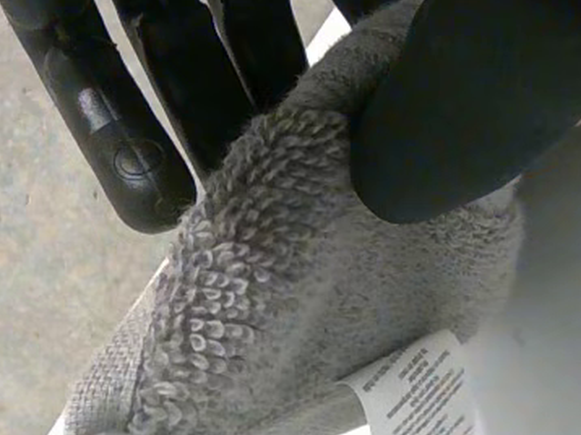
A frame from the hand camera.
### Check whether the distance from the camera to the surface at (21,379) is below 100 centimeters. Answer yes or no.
yes

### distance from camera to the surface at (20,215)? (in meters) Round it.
0.65 meters

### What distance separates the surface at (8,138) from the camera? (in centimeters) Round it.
64 centimeters

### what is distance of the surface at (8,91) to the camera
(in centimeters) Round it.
64 centimeters

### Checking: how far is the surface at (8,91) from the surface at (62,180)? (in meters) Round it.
0.10 meters

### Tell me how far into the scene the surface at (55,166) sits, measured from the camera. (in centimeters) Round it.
66 centimeters

